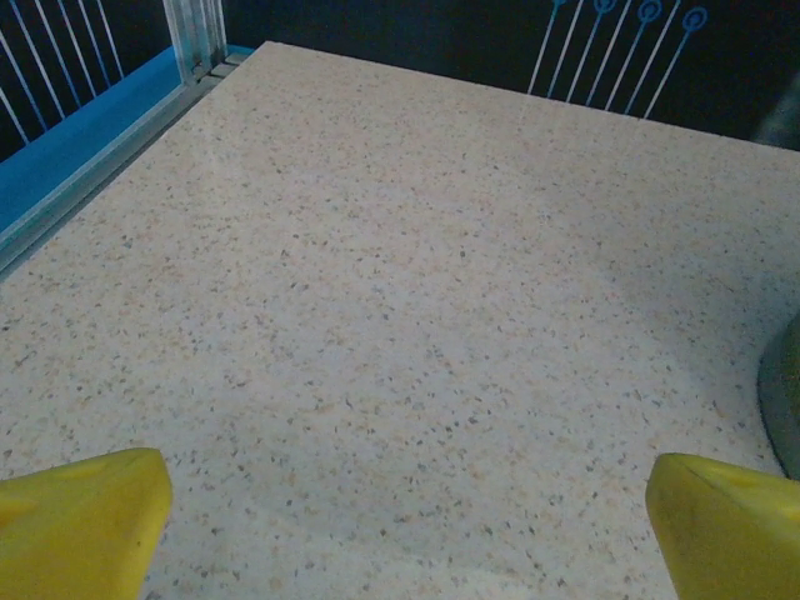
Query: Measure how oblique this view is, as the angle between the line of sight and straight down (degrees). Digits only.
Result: 43
